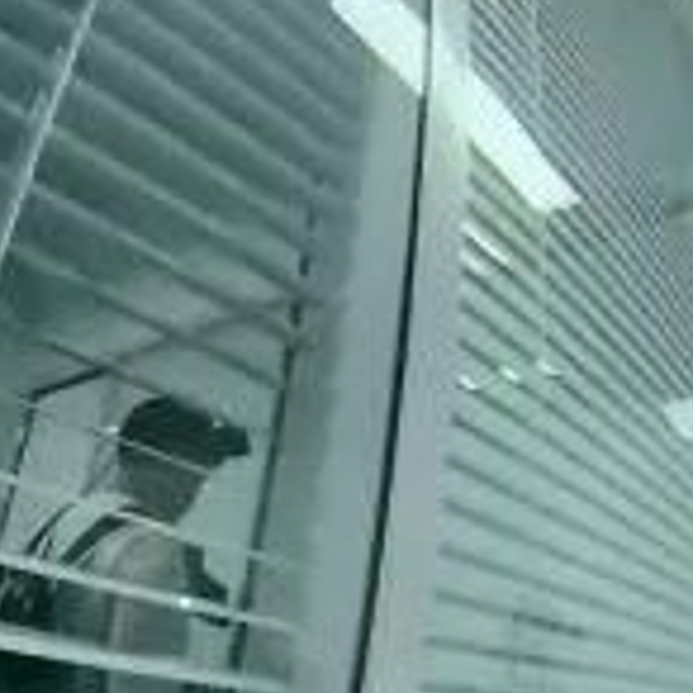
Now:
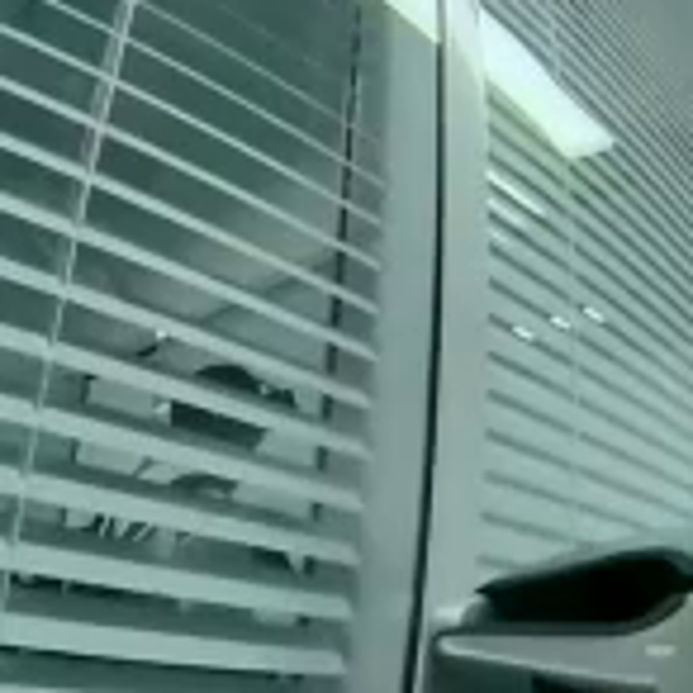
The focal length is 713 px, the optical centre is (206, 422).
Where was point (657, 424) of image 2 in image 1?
[606, 481]
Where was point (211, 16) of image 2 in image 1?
[191, 40]
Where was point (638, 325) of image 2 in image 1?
[593, 382]
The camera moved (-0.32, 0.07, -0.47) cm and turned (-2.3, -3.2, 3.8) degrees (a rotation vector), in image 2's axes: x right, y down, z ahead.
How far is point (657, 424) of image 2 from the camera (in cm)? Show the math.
Match in image 1: (606, 481)
Lens distortion: too large to triangulate
Estimated depth ≈ 48.2 cm
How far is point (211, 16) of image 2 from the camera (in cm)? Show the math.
Match in image 1: (191, 40)
Lens distortion: too large to triangulate
Estimated depth ≈ 29.8 cm
